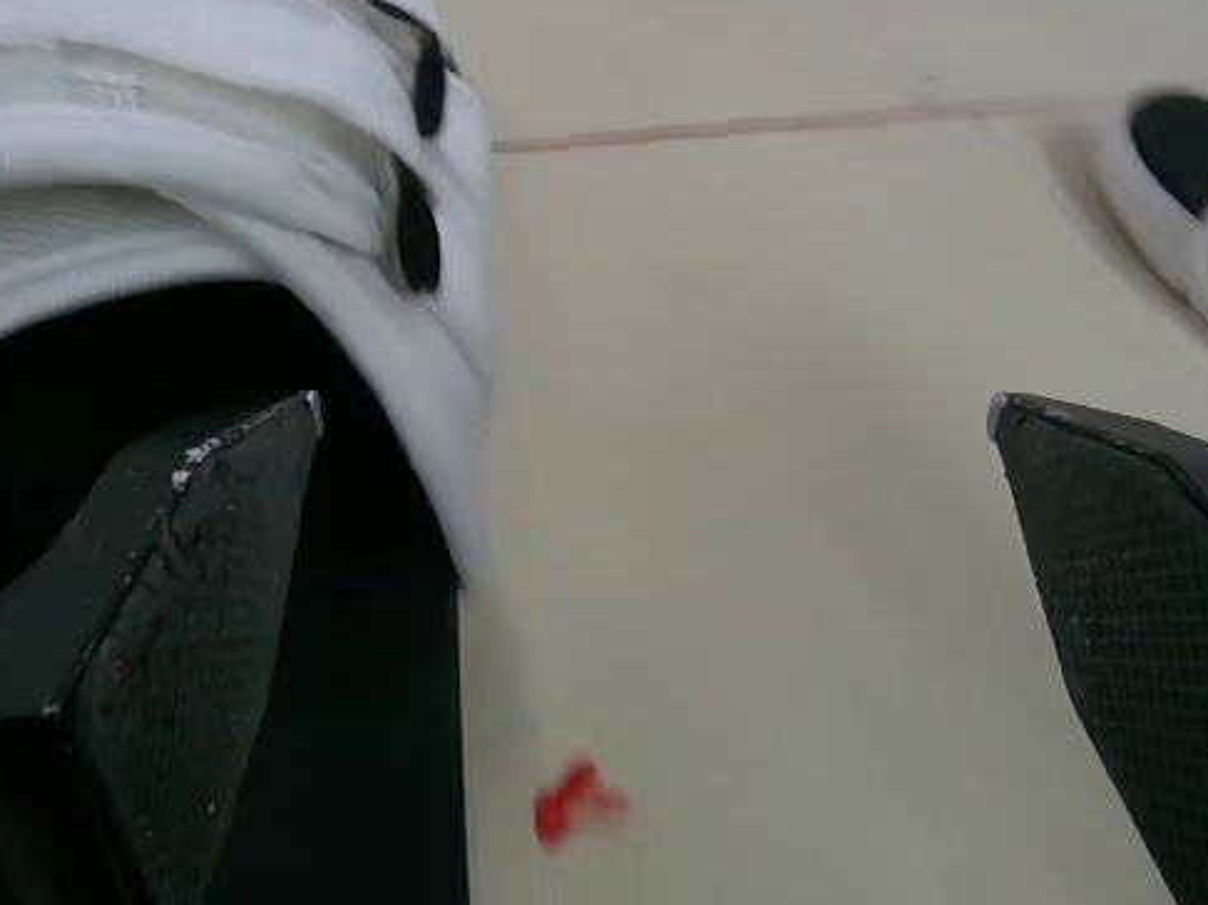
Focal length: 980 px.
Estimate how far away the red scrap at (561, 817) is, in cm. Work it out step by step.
Actual span ~ 1.3 cm
Opposite edges: (537, 839), (605, 780)
Apparent span = sqrt((605 - 537)**2 + (839 - 780)**2) = 90 px
Depth = focal length * actual span / apparent span = 980 * 1.3 / 90 = 14.2 cm
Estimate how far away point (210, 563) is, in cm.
7.4
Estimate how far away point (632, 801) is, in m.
0.140
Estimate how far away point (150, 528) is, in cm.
6.7
